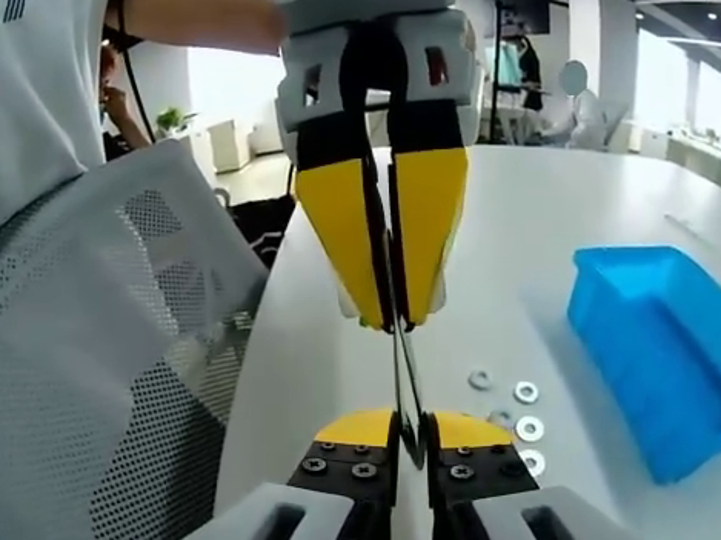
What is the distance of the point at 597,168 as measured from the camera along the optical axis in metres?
0.564

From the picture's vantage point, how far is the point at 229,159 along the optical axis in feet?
12.114

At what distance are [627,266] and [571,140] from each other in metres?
2.091

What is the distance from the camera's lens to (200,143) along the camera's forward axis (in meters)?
2.933

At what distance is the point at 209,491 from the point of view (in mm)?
137

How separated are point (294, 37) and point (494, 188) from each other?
1.348ft

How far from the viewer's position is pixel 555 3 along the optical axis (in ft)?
8.533

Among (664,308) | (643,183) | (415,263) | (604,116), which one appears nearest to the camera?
(415,263)

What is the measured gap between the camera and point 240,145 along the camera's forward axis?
3.752 metres

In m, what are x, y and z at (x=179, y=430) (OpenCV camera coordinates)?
(-0.114, 0.095, 0.158)

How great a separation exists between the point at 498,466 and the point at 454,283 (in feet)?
0.667

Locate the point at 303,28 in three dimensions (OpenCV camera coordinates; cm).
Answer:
(-3.0, -10.6, 11.4)

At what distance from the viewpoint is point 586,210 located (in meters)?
0.369

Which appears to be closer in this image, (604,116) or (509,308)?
(509,308)

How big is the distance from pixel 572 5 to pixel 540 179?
438.9 cm

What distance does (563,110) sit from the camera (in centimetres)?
271.0

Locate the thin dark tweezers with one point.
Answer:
(400, 365)

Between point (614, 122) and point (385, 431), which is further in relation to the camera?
point (614, 122)
